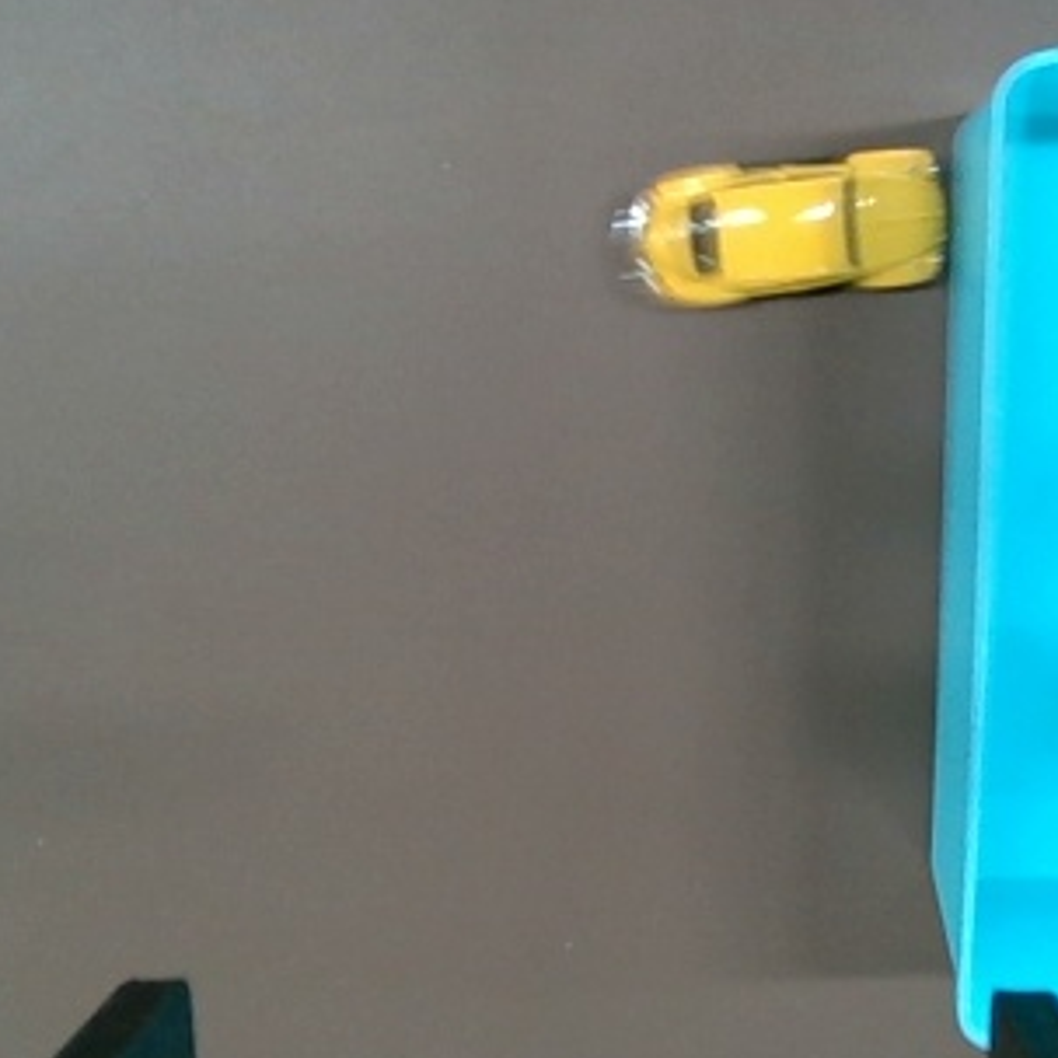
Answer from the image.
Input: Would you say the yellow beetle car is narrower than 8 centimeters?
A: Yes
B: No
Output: A
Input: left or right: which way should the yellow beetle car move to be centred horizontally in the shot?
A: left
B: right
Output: A
